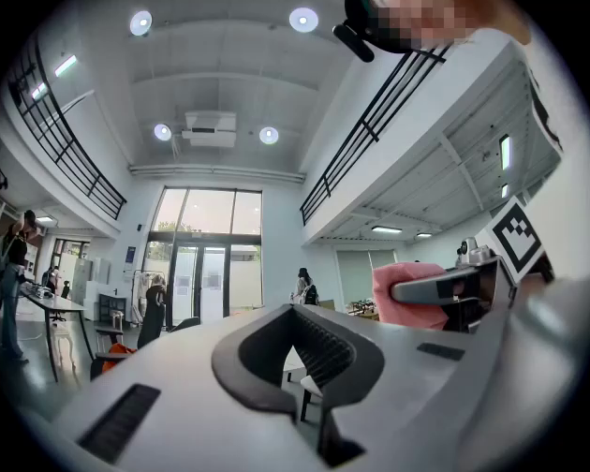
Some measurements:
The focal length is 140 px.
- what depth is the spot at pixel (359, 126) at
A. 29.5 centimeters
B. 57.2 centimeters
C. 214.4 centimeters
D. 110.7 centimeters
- C
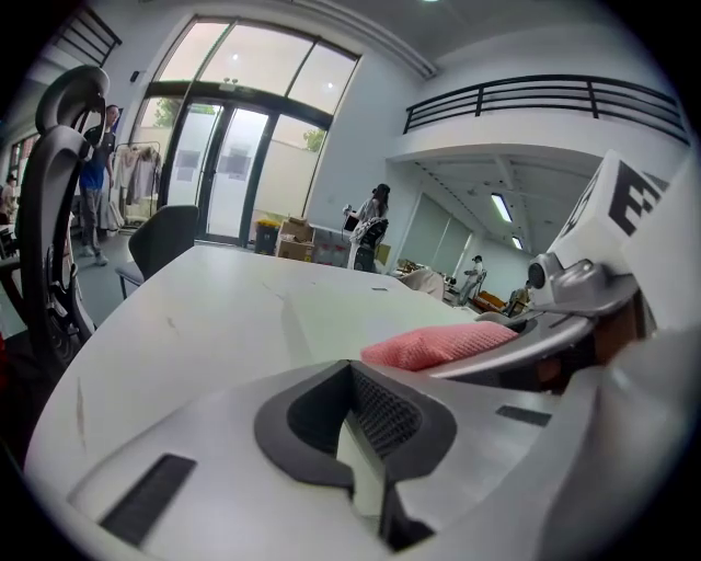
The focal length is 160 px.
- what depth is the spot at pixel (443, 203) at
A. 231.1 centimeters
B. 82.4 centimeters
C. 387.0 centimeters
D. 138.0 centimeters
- C
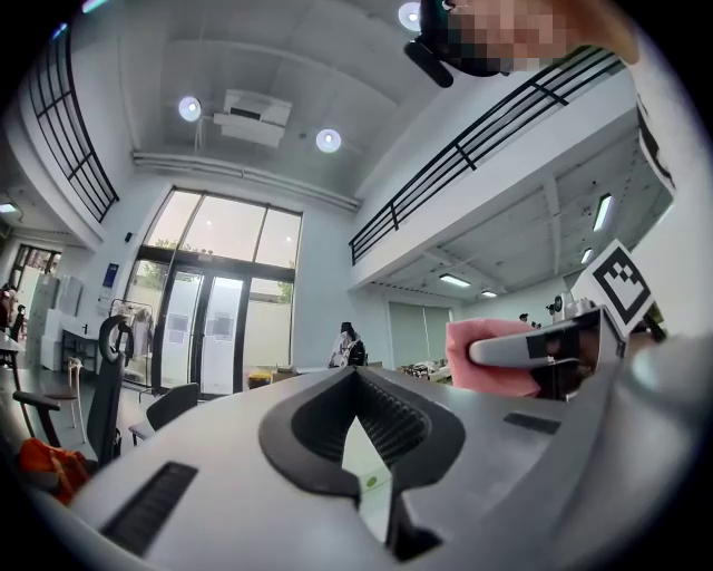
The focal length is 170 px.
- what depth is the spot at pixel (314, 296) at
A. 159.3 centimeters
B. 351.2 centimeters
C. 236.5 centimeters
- B
